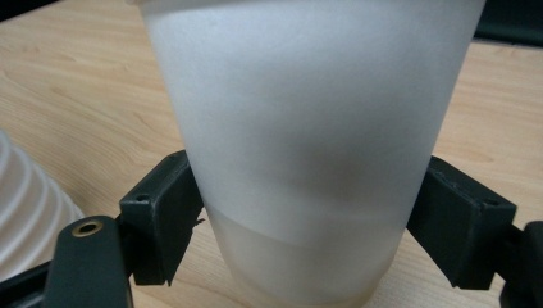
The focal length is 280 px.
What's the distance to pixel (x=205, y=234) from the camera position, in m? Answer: 0.168
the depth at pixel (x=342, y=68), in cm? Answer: 4.4
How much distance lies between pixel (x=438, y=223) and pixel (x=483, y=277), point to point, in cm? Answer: 1.5
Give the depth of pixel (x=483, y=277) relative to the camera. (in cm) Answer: 6.9
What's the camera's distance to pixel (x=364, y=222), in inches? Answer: 2.6
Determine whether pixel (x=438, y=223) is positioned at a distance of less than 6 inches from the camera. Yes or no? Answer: yes
